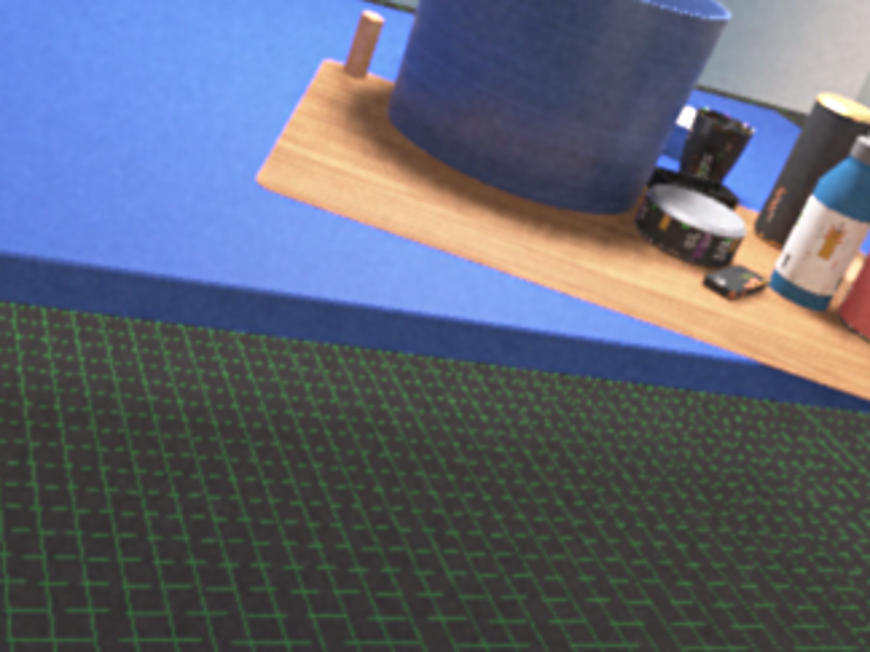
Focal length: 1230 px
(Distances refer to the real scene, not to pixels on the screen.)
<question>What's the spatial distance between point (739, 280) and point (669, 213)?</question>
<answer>7.5 centimeters</answer>
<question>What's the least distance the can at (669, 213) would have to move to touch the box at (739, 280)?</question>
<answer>0.7 centimeters</answer>
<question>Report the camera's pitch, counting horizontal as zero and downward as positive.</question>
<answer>24°</answer>
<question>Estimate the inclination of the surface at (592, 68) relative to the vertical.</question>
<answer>2°</answer>
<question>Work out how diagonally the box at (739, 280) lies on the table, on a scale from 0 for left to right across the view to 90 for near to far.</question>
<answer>52°</answer>
